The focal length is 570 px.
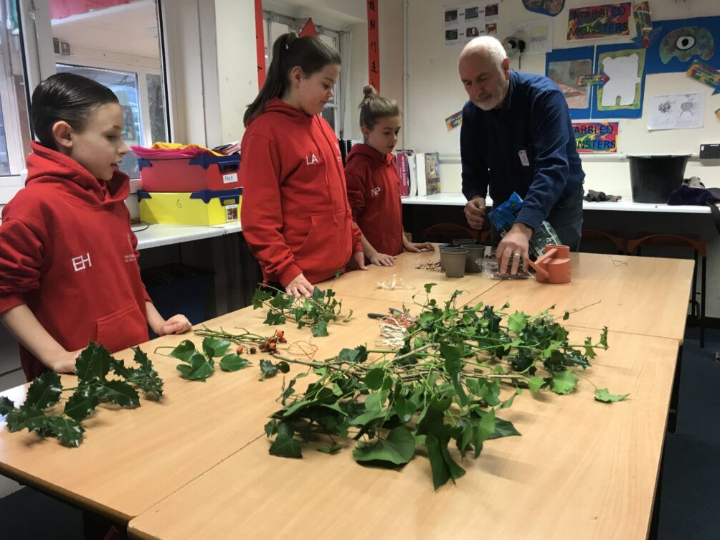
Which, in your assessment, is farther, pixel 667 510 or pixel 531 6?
pixel 531 6

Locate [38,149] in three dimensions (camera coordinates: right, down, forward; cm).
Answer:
(-78, -29, 137)

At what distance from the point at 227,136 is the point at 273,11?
1192mm

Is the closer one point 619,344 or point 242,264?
point 619,344

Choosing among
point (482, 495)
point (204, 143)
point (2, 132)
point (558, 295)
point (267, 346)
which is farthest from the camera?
point (204, 143)

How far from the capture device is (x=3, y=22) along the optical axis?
257 centimetres

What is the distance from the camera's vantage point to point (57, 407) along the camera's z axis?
966mm

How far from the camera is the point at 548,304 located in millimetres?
1614

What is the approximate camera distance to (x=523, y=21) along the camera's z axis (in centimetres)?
425

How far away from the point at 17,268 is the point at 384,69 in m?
4.03

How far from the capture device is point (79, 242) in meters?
1.37

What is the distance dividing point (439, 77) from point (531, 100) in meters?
2.67

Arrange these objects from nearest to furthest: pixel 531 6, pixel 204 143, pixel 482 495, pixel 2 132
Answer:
1. pixel 482 495
2. pixel 2 132
3. pixel 204 143
4. pixel 531 6

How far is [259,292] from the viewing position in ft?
5.09

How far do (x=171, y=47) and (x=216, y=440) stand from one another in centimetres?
302

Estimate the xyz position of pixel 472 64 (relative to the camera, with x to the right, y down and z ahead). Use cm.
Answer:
(41, -75, 209)

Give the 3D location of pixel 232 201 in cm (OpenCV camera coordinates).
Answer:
(-65, -35, 289)

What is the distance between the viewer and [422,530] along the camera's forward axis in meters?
0.65

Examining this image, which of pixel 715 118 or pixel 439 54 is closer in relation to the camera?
pixel 715 118

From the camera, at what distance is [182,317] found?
1.41 meters

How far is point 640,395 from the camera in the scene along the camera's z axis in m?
1.00

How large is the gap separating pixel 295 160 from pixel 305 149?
0.21 feet

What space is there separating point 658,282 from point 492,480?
1.40m
